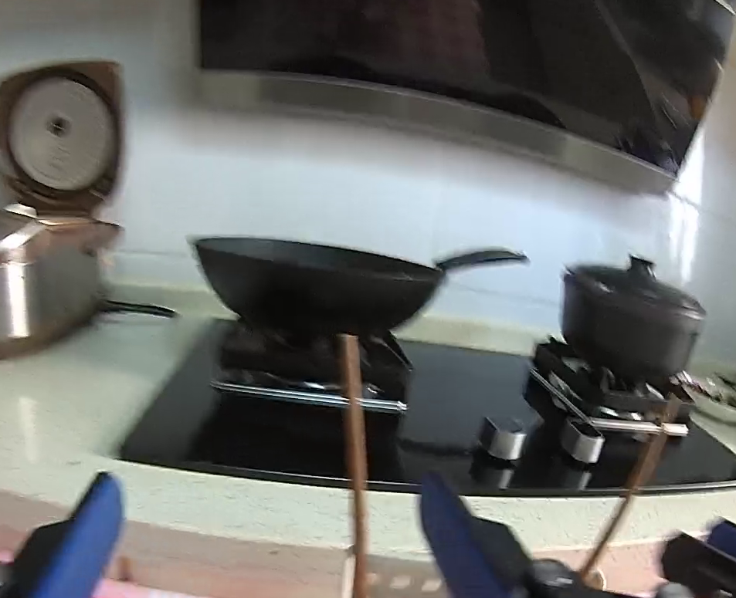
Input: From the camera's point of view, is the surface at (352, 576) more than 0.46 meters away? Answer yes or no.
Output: No.
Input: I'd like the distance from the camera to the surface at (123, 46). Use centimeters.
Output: 72.4 centimeters.
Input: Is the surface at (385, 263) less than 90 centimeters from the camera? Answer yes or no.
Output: Yes.
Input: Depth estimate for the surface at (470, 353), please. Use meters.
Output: 0.813 meters.
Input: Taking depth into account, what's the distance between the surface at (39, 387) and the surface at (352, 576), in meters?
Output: 0.412 meters.
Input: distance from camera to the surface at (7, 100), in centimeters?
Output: 59.2 centimeters.
